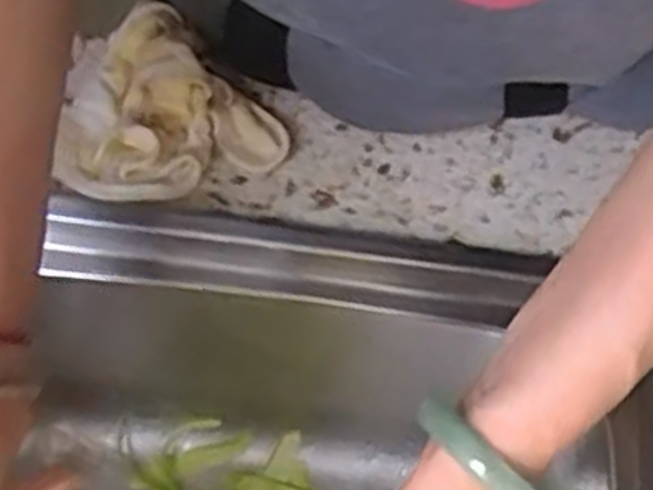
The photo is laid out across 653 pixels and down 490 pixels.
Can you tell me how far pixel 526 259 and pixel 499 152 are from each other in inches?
2.73

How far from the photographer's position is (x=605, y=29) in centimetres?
34.1

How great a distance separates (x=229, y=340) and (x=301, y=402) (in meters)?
0.06

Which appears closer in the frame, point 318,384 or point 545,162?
point 545,162

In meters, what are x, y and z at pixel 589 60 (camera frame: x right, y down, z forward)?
(0.095, -0.066, 0.367)

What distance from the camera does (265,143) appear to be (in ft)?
1.81

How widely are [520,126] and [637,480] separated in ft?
0.65

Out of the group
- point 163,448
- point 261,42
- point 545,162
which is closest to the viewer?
point 261,42

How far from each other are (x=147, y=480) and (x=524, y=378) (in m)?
0.37

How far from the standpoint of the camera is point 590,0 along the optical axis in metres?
0.33

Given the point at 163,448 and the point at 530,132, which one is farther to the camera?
the point at 163,448

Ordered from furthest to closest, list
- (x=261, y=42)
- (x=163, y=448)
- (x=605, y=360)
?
(x=163, y=448), (x=261, y=42), (x=605, y=360)

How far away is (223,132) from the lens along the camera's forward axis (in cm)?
55.3

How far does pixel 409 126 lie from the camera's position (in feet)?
1.75

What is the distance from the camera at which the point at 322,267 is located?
0.54m

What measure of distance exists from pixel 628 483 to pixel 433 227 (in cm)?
15.8

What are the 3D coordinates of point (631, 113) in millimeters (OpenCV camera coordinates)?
(153, -66, 512)

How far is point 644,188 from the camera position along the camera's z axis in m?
0.39

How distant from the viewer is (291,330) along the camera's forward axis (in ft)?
2.31

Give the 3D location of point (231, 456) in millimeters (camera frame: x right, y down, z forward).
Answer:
(-62, 137, 685)

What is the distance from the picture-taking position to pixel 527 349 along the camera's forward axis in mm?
387

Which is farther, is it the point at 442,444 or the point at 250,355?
the point at 250,355

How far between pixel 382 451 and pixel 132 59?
1.000 feet
